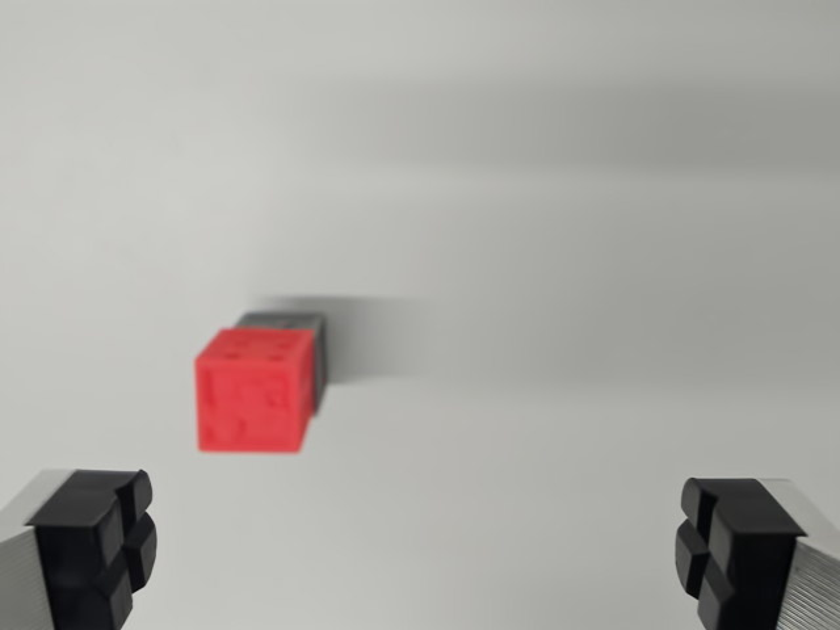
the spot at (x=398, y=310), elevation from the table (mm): 0
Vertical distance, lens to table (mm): 441
